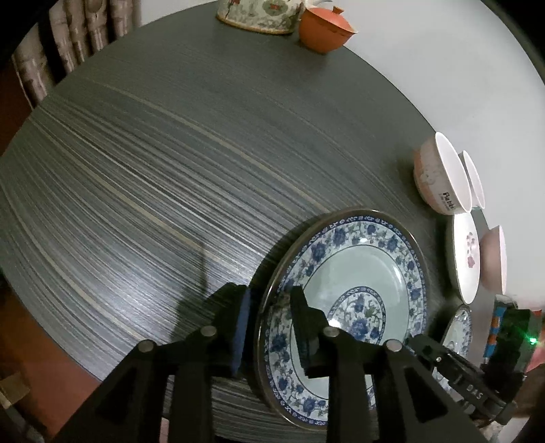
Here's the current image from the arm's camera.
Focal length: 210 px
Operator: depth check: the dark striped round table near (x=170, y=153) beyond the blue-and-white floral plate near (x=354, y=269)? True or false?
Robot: false
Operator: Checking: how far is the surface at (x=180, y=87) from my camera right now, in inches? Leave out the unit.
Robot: 5.7
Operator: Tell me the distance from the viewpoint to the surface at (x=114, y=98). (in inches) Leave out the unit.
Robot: 4.8
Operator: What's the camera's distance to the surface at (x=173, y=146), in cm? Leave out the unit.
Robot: 13.5
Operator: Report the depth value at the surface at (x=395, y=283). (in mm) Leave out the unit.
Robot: 173
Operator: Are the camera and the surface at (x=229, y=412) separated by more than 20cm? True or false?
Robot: false
